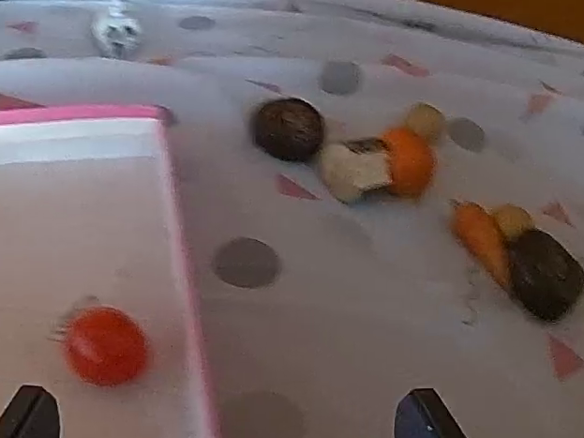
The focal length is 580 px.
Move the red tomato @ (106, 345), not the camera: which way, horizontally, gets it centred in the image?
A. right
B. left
A
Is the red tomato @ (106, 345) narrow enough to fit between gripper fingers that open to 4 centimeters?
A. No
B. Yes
B
